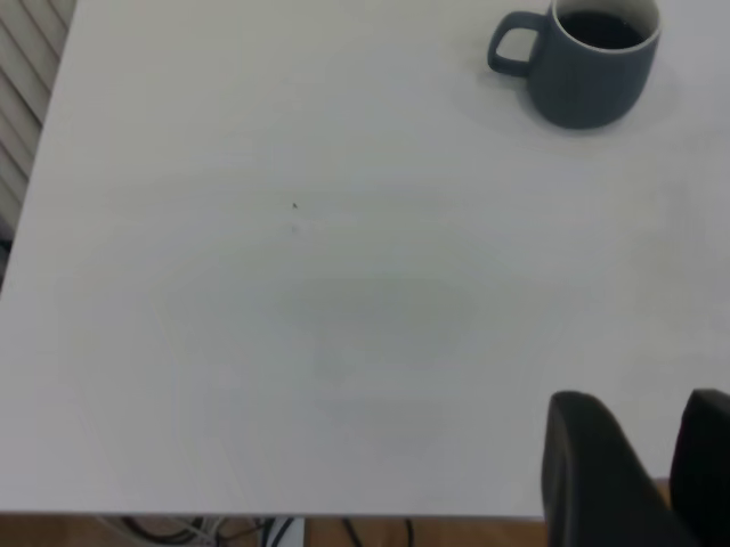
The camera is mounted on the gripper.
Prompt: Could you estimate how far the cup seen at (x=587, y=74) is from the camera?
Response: 53.1 centimeters.

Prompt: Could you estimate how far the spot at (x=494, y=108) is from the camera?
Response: 60.0 centimeters.

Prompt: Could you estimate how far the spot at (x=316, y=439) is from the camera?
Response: 47.4 centimeters.

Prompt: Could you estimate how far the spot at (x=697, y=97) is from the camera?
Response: 60.1 centimeters.

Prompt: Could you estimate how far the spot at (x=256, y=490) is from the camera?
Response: 46.0 centimeters.

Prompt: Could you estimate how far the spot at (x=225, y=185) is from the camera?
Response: 57.0 centimeters.

